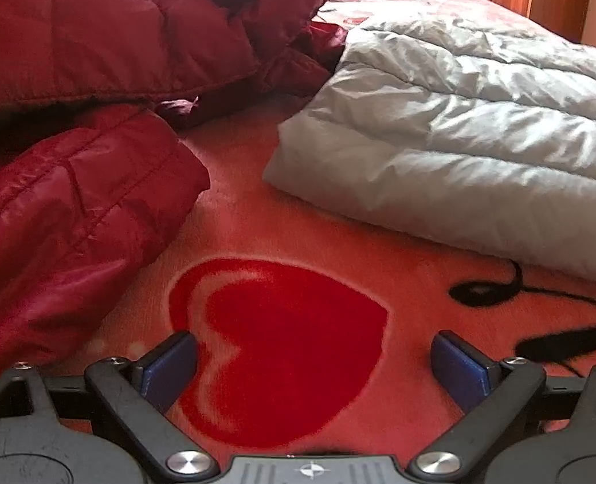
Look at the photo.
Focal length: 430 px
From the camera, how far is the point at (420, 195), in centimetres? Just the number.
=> 17.9
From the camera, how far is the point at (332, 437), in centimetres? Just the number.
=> 13.1
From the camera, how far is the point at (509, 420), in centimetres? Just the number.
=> 6.6
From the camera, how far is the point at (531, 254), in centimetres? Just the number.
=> 16.8
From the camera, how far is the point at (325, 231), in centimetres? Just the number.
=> 20.3
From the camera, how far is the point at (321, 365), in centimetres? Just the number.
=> 15.2
